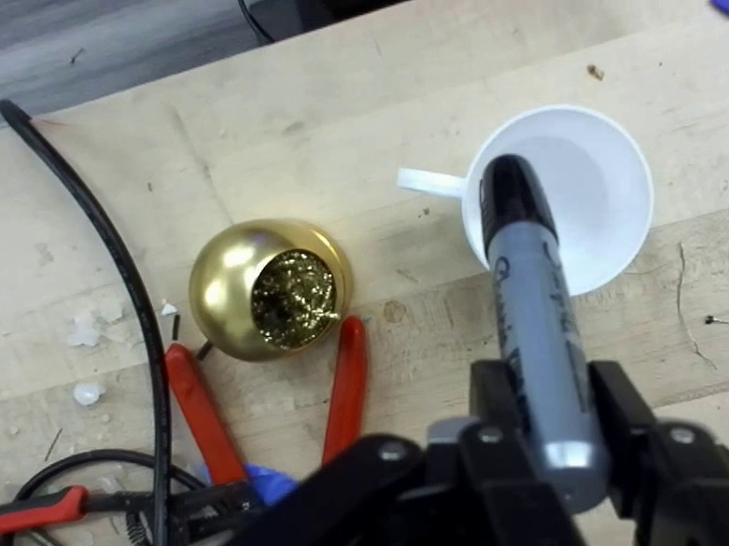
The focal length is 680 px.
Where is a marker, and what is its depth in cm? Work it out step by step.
Pixel: (535, 318)
Endpoints: (499, 343), (575, 325)
Size in the image = √((575 - 499)² + (343 - 325)²) = 78 px
True size ≈ 1.9 cm
Distance from the camera = focal length × true size / size in the image = 680 × 1.9 / 78 = 16.6 cm
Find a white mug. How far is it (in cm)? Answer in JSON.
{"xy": [576, 146], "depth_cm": 26.0}
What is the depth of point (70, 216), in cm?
36.0
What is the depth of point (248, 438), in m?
0.378
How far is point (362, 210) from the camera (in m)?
0.349
